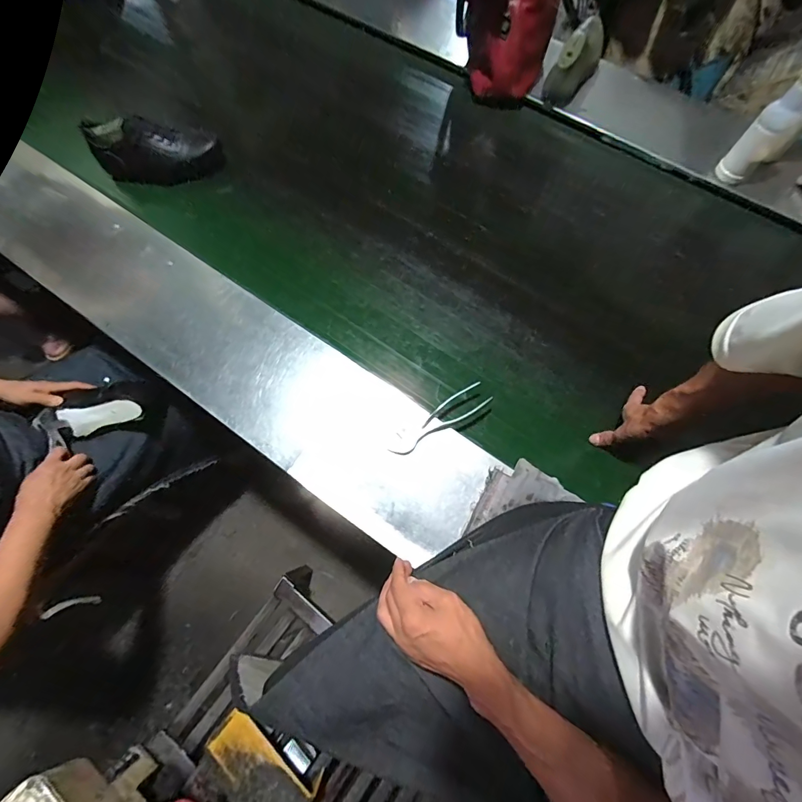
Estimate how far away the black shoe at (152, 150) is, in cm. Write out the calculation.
Opposite edges: (87, 145), (225, 158)
Real span parallel to the image plane: about 30.2 cm
Span in pixels = sqrt((225 - 87)^2 + (158 - 145)^2) = 139 px
Focal length: about 390 px
Depth = focal length * real span / span in pixels = 390 * 30.2 / 139 = 84.7 cm
